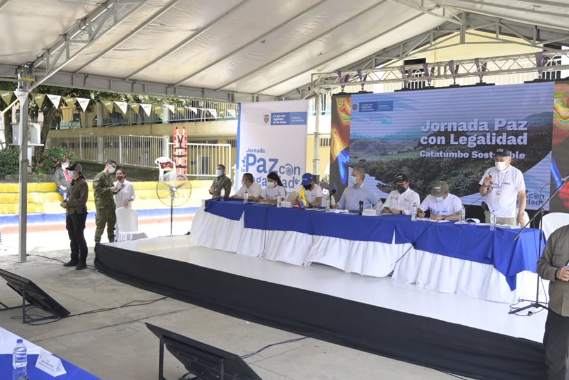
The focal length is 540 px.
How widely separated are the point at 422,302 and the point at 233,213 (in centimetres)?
331

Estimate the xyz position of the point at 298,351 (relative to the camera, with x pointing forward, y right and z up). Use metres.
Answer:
(4.75, 0.12, -1.41)

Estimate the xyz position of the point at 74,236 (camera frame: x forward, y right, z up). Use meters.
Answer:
(7.91, -3.06, -0.68)

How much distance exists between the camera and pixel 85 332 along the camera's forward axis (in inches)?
199

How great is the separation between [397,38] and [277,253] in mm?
6021

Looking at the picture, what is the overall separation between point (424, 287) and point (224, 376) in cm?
296

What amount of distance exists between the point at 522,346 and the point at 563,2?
5.11 meters

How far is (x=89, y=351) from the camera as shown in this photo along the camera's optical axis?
4.57 meters

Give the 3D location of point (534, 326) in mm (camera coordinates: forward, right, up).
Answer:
(4398, 2026, -1104)

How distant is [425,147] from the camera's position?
1058 centimetres

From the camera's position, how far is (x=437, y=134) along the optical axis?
1039cm

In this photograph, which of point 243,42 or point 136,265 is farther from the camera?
point 243,42

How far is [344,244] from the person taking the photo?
6.32 metres

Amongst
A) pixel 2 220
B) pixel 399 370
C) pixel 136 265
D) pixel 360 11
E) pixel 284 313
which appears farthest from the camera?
pixel 2 220

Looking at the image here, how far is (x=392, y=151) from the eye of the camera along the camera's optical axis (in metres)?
11.0

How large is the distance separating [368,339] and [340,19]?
5859mm

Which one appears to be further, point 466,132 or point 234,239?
point 466,132

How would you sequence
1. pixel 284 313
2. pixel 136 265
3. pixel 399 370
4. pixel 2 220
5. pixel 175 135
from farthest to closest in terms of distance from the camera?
1. pixel 175 135
2. pixel 2 220
3. pixel 136 265
4. pixel 284 313
5. pixel 399 370

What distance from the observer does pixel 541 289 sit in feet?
17.2

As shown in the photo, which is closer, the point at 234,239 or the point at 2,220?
the point at 234,239

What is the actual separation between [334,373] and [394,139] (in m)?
7.42

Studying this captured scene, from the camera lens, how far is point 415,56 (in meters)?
13.2

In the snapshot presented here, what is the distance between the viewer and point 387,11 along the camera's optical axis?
9234 mm
